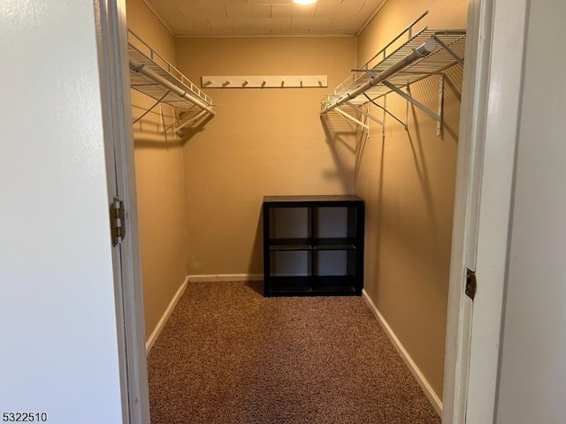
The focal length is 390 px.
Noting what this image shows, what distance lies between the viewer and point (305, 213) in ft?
11.9

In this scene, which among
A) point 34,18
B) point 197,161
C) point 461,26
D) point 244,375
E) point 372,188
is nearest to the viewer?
point 34,18

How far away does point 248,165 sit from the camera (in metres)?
3.57

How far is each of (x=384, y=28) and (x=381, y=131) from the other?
672 mm

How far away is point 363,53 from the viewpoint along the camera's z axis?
3.21 metres

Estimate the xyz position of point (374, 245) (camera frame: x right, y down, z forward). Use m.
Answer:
(0.70, 0.25, 3.00)

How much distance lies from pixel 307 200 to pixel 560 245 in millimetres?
2534

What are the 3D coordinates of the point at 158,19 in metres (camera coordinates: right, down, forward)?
(-0.90, -1.40, 2.84)

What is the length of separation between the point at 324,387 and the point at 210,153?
2255 millimetres

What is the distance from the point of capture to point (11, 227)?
78 cm

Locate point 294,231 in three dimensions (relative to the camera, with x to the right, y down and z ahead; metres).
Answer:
(0.11, 0.19, 3.64)

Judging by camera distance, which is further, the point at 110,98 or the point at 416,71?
the point at 416,71

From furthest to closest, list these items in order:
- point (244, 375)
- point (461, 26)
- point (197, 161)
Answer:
point (197, 161)
point (244, 375)
point (461, 26)

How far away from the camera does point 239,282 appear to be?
3717 mm

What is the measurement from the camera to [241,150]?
3.54m

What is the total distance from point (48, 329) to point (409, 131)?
6.45 ft

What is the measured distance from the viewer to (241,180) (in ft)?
11.8

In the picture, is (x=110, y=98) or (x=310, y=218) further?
(x=310, y=218)

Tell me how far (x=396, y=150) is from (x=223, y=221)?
1.83 meters

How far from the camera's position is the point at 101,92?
760mm

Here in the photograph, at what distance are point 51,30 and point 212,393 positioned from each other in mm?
1811

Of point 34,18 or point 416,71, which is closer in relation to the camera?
point 34,18

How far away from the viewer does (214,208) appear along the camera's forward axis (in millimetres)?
3631
